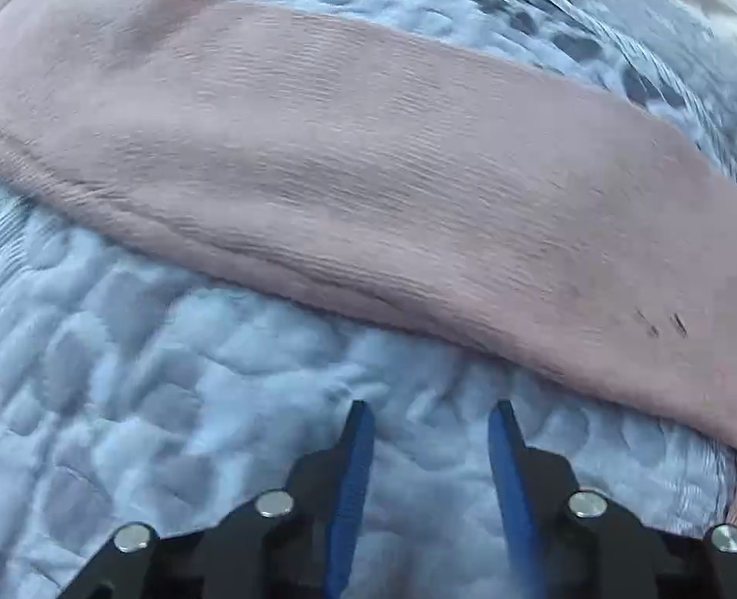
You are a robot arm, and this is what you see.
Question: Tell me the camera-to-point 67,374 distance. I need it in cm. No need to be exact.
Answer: 11 cm.

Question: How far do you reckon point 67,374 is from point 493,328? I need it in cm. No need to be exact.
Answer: 13 cm.

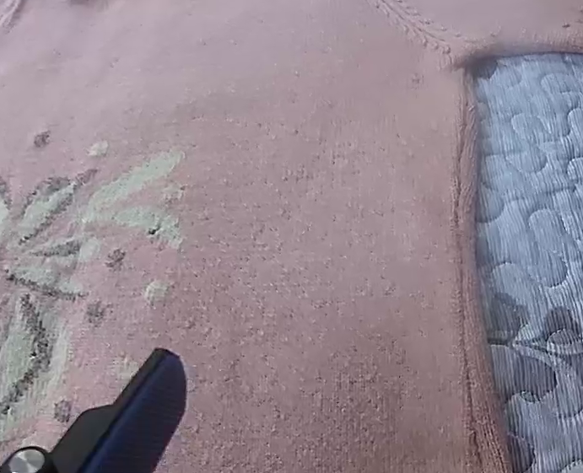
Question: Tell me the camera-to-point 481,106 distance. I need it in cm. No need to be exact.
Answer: 29 cm.

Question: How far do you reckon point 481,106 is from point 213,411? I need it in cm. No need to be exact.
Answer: 23 cm.

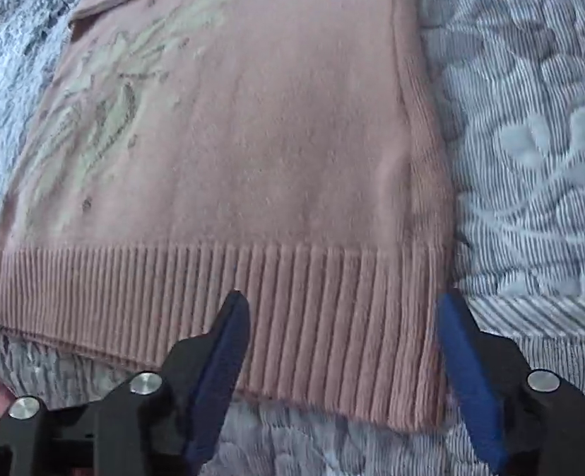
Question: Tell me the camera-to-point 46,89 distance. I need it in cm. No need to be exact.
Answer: 43 cm.

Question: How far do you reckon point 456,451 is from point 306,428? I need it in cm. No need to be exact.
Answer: 7 cm.

